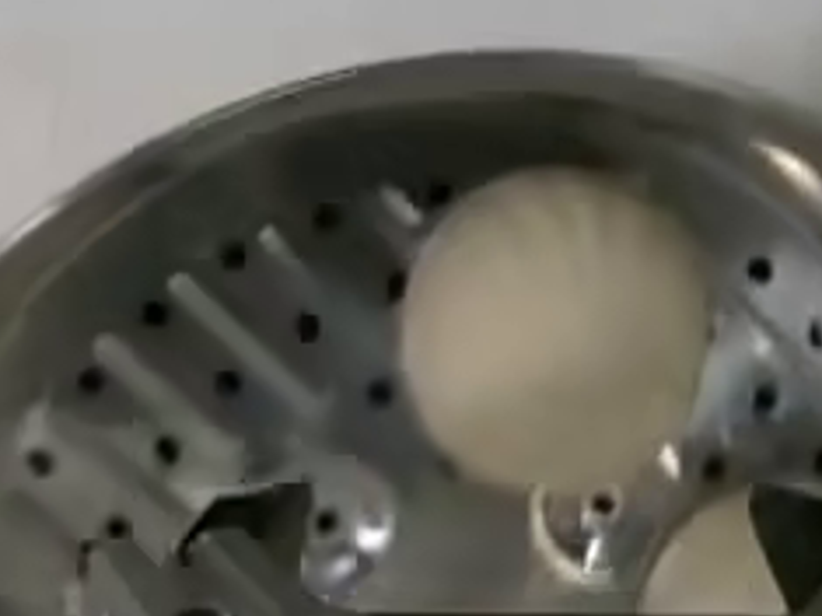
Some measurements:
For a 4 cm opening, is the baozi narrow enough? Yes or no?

no

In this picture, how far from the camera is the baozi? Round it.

~25 cm

